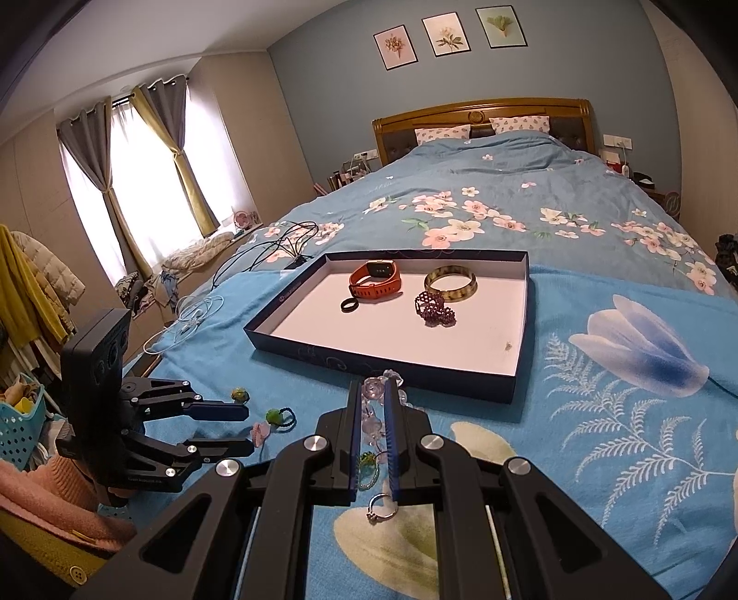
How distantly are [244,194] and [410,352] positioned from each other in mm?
2659

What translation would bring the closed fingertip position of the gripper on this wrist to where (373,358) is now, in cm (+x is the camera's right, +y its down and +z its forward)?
(0.2, -0.6, 9.6)

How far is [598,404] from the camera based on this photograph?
0.154 meters

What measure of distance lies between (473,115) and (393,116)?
0.687 m

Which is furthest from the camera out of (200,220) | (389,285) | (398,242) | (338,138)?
(338,138)

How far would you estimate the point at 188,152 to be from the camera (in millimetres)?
1876

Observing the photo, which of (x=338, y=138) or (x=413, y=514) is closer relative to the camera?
(x=413, y=514)

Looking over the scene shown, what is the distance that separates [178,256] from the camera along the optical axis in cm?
190.3

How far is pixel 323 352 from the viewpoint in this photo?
0.842 ft

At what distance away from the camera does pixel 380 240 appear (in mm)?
626

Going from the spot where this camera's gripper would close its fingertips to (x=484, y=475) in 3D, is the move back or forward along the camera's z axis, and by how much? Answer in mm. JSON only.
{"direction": "back", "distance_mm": 62}

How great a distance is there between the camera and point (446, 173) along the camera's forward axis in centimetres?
107.7

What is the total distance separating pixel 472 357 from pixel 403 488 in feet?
0.617

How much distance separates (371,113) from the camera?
2039 millimetres

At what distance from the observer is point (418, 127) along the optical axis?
1.859m

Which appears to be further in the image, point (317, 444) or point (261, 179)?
point (261, 179)

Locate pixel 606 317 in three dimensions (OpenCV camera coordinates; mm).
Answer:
(234, -2, 209)

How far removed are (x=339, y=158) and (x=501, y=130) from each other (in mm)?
1618

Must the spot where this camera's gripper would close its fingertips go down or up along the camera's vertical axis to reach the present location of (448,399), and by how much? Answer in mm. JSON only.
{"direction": "down", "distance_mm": 25}

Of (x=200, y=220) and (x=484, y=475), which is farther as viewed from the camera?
(x=200, y=220)

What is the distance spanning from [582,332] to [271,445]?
0.296 m

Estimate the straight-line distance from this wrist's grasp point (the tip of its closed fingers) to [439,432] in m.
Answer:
0.086

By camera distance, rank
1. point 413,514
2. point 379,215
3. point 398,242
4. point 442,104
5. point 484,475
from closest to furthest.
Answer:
point 484,475, point 413,514, point 398,242, point 379,215, point 442,104

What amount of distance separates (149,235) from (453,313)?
2631 millimetres

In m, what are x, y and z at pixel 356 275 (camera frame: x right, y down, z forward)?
(-0.019, -0.060, 0.382)

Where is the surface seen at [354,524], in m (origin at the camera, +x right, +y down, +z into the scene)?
(-0.010, 0.131, 0.147)

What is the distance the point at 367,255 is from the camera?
401 mm
